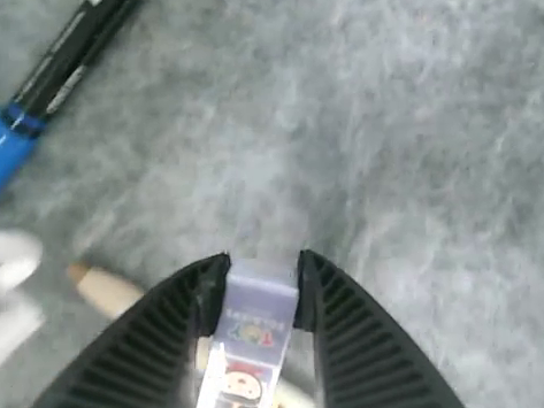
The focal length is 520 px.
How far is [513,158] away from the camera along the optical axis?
0.142m

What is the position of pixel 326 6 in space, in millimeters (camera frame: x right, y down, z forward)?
(14, -51, 133)

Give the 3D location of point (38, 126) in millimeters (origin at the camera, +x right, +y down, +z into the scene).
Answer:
(-63, -21, 143)

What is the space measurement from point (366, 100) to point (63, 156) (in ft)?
0.287

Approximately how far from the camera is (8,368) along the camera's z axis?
6.97 inches

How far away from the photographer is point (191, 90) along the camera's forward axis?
14.3 cm

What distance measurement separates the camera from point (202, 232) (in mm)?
156

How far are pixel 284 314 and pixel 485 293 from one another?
7.0 centimetres

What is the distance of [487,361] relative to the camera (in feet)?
0.539

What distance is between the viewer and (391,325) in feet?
0.340

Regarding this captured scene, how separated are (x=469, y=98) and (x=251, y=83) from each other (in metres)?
0.059

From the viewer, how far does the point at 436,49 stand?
13.4cm

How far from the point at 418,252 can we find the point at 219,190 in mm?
62

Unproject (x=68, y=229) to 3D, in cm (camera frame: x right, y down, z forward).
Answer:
(-6.1, 0.8, 15.9)

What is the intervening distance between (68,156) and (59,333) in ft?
0.195

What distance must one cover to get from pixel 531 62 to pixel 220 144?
87 mm

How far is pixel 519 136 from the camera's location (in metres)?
0.140

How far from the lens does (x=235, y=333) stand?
124 millimetres
